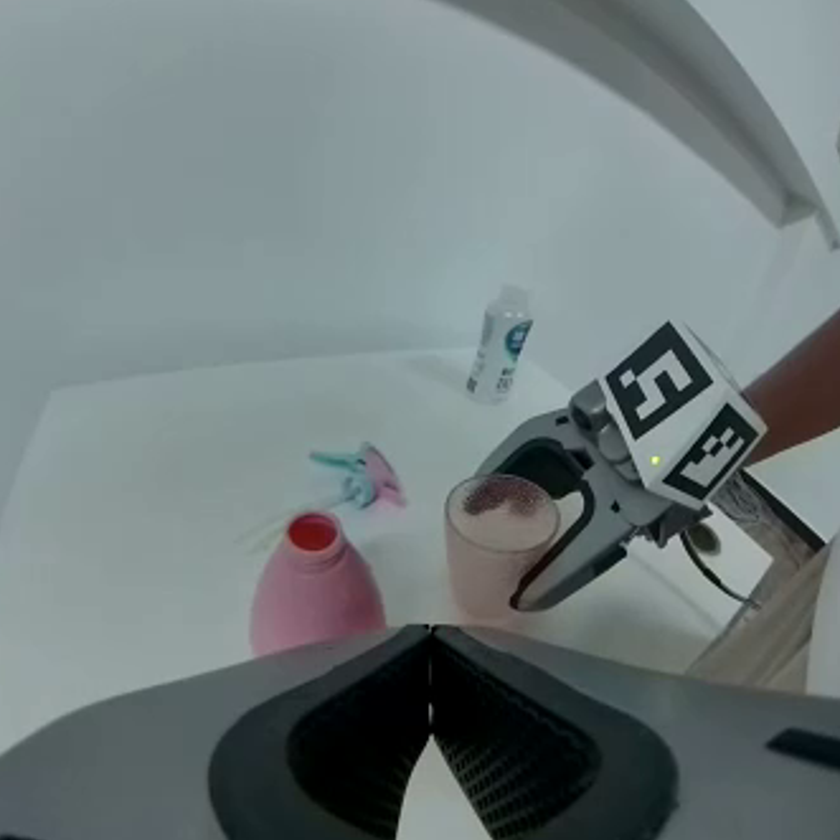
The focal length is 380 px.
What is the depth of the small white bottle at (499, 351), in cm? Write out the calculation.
True size ≈ 17.0 cm
Edges: (486, 402), (516, 287)
Apparent size = √((516 - 486)² + (402 - 287)²) = 119 px
Distance = focal length × true size / apparent size = 380 × 17.0 / 119 = 54.3 cm
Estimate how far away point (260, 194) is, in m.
0.45
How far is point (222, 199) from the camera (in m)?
0.43
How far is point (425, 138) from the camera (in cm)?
50.1
